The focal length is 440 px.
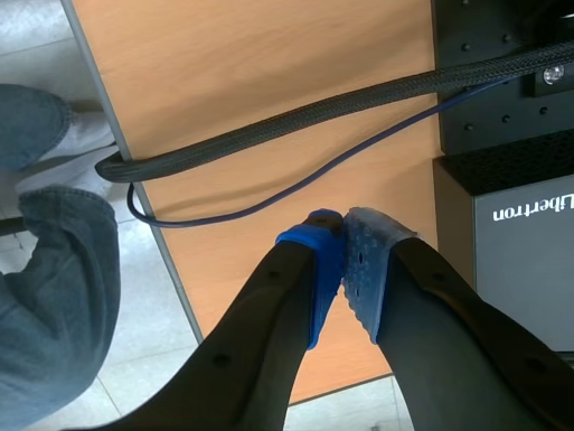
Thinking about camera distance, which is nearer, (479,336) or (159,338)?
(479,336)

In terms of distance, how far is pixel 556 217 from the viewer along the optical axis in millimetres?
294

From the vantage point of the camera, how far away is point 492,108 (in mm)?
327

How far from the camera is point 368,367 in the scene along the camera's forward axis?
44.0 centimetres

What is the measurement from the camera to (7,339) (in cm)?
68.7

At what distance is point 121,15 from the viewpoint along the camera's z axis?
28.9cm

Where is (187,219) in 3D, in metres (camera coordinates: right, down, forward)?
(-0.080, 0.003, 0.358)

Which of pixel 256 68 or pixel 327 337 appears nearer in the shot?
pixel 256 68

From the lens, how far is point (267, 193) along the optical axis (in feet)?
1.16

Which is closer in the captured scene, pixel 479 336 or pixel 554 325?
pixel 479 336

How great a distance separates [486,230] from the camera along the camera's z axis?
29.4 centimetres

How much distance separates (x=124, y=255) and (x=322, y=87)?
98.9 centimetres

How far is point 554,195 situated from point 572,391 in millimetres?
267

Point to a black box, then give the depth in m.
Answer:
(546, 213), 0.291 m

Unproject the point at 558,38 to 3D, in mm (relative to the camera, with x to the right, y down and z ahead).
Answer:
(188, -123, 293)

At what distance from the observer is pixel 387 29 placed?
30.4 centimetres

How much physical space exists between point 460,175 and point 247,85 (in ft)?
0.54

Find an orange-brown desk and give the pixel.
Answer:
(255, 54)

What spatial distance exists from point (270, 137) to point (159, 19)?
0.11m
